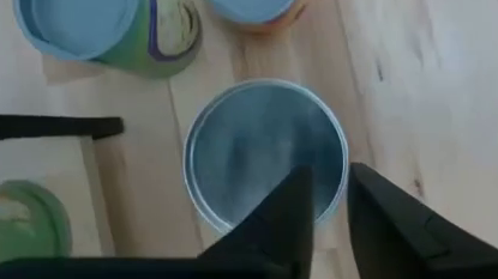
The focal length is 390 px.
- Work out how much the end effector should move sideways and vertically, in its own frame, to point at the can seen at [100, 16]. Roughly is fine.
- left by 11 centimetres; up by 3 centimetres
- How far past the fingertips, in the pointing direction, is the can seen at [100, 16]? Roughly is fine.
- 10 centimetres
